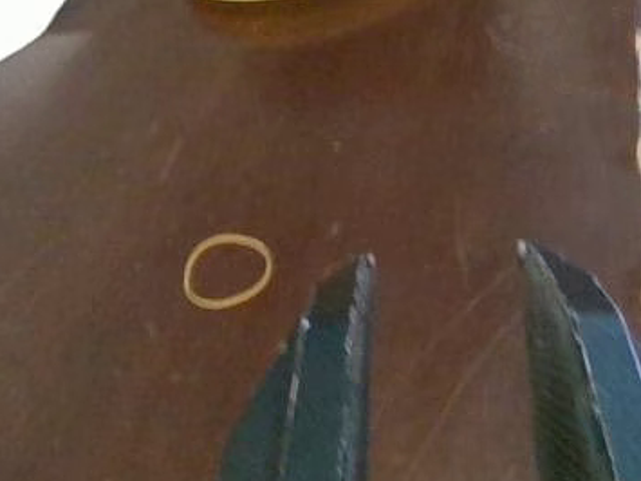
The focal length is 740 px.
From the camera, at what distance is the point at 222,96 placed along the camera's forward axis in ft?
1.468

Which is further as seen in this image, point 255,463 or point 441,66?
point 441,66

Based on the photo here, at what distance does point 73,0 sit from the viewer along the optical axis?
614 millimetres

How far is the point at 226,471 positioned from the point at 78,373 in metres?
0.269

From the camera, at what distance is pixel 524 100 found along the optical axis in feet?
1.202

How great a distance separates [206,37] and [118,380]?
272mm

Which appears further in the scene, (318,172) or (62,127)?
(62,127)

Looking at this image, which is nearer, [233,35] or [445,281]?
[445,281]

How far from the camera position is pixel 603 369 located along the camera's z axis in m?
0.075

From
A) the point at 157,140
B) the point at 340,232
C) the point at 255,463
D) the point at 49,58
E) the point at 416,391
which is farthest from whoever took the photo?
the point at 49,58

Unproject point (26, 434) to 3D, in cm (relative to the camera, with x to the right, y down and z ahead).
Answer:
(-11.5, 7.6, 31.0)

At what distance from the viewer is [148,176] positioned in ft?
1.348

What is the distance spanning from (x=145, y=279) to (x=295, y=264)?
0.074m

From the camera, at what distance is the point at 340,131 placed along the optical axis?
0.390m

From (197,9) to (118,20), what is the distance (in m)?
0.069

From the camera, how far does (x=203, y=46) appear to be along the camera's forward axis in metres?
0.498

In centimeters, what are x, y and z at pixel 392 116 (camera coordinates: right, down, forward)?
(3.9, -6.6, 38.7)

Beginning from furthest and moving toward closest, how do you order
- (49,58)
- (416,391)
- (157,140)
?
1. (49,58)
2. (157,140)
3. (416,391)

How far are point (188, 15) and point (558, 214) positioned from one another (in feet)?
1.099

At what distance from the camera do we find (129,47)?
1.728ft

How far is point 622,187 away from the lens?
0.309 metres

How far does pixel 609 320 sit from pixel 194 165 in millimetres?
344

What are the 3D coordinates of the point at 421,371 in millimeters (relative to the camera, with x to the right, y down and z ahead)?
(37, 48, 273)
